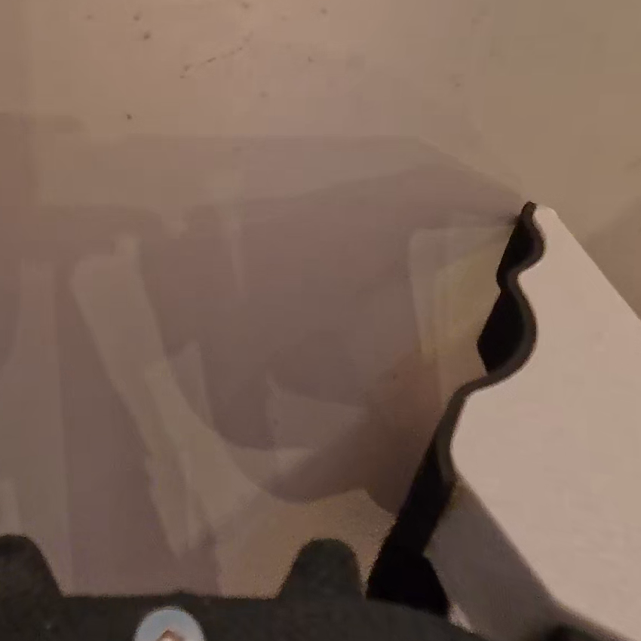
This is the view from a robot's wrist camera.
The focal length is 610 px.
How far is the spot at (x=228, y=111) from me, looking through this camera?
The depth is 5.4 inches.
what is distance of the spot at (x=527, y=453) to the camera
Estimated at 3.2 inches.
How far from the camera would you say the spot at (x=288, y=145) is?
The spot at (x=288, y=145) sits about 5.5 inches away.
Need to know the nearer one: the spot at (x=380, y=374) or the spot at (x=552, y=305).
Closer: the spot at (x=552, y=305)
How far from the camera would you say the spot at (x=364, y=225) is?
About 5.7 inches.
What's the 3D distance the spot at (x=288, y=145) to the spot at (x=364, y=225)?
Just about 1.0 inches.
